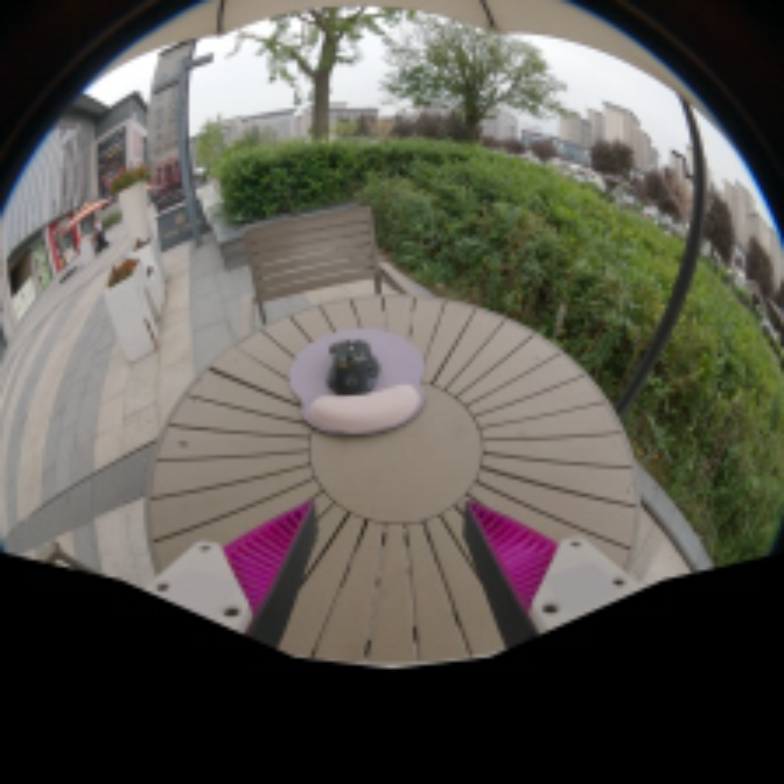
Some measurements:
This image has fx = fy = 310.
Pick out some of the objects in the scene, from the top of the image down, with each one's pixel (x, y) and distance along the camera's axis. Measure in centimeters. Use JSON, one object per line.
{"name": "wooden slatted chair", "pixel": [330, 246], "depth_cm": 102.1}
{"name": "white planter", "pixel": [148, 257], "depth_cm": 202.5}
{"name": "purple cushioned mouse pad", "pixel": [400, 362], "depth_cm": 54.2}
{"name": "black figurine", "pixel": [355, 369], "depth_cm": 47.8}

